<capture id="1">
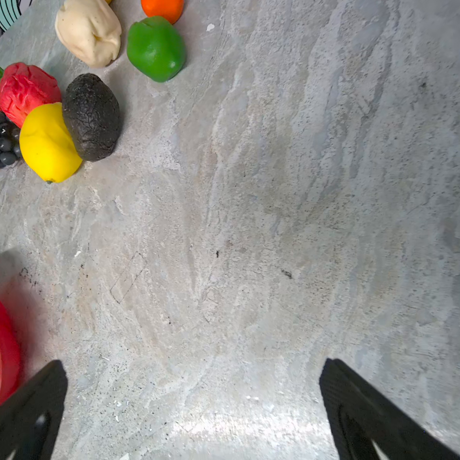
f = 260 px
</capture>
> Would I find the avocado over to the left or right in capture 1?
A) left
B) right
A
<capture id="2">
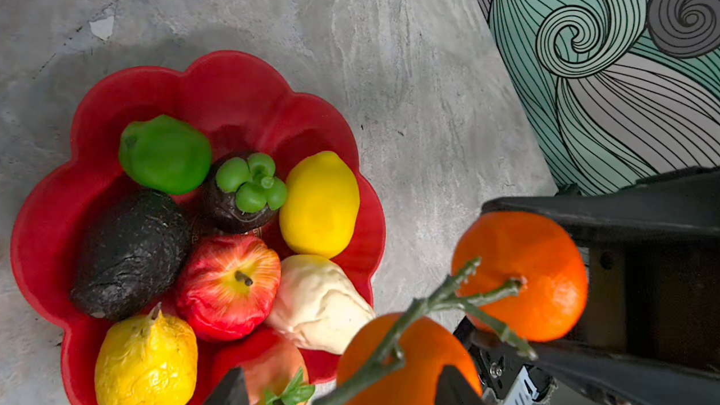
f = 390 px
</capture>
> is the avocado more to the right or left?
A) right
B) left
B
